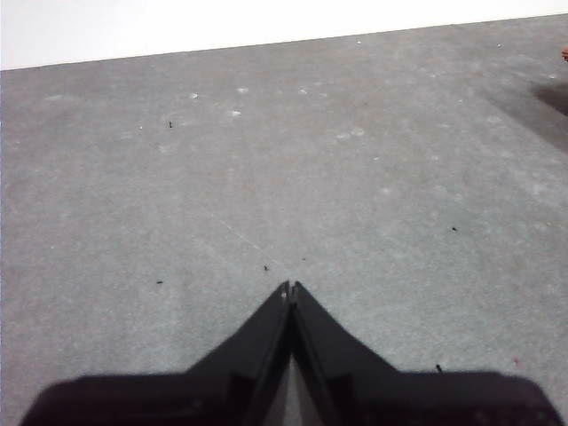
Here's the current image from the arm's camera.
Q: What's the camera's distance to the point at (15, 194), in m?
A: 0.363 m.
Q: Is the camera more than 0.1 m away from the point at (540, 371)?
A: Yes.
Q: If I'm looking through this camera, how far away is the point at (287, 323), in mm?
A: Looks like 111 mm.
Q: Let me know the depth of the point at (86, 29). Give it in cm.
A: Approximately 63.3 cm.
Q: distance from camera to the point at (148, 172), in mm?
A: It's roughly 385 mm from the lens.
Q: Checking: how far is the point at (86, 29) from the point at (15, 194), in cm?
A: 39.0 cm or so.
